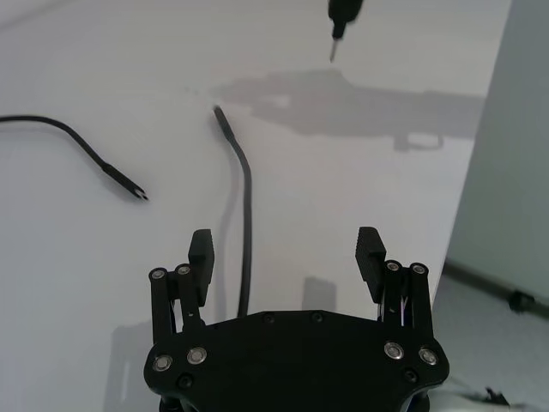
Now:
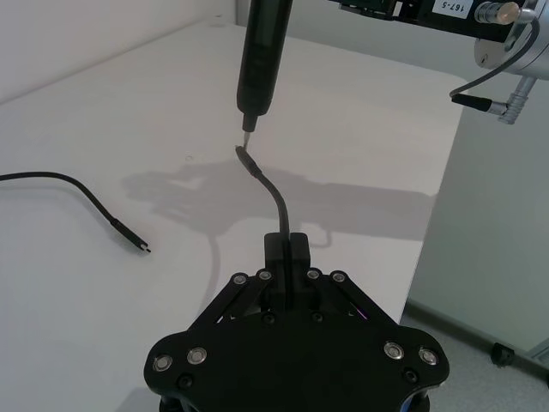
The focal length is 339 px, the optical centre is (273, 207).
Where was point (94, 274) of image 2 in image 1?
[87, 224]
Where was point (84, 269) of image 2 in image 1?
[75, 220]
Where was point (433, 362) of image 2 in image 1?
on the gripper
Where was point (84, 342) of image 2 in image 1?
[79, 299]
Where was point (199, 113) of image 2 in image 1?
[198, 46]
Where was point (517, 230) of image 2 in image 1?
out of view
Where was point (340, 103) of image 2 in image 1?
[359, 28]
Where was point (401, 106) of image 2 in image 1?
[430, 28]
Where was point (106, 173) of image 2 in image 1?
[96, 115]
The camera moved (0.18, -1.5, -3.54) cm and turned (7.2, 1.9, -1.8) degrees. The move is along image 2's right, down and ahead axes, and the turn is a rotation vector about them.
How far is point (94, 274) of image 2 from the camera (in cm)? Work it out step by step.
In image 1: (87, 224)
Lens distortion: small
Without the rotation = (87, 224) rotated by (-7.2, -1.9, 1.8) degrees = (68, 262)
Parallax in x = 68 - 94 = -26 px
Pixels from centre = 68 - 273 = -205 px
Depth = (focal length * move right - pixels from centre * move ahead) / parallax = (339 * 0.18 - (-205) * (-3.54)) / (-26) = (61.02 - 725.7) / (-26) = -664.68 / (-26) = 25.6 cm
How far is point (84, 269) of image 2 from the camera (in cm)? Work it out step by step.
In image 1: (75, 220)
Lens distortion: small
Without the rotation = (75, 220) rotated by (-7.2, -1.9, 1.8) degrees = (56, 257)
Parallax in x = 56 - 84 = -28 px
Pixels from centre = 56 - 273 = -217 px
Depth = (focal length * move right - pixels from centre * move ahead) / parallax = (339 * 0.18 - (-217) * (-3.54)) / (-28) = (61.02 - 768.18) / (-28) = -707.16 / (-28) = 25.3 cm
